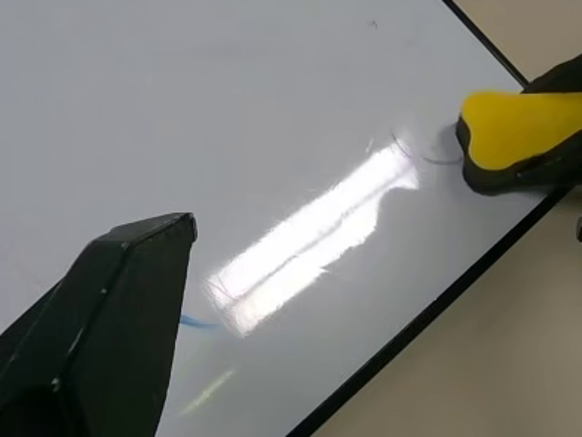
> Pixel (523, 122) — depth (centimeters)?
22.3 centimeters
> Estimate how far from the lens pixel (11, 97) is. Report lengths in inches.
8.0 inches
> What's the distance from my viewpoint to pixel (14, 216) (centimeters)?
18.7 centimeters
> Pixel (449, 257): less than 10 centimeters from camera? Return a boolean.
false
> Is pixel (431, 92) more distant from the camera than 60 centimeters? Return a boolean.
false
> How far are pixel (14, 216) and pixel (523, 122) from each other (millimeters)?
183 millimeters
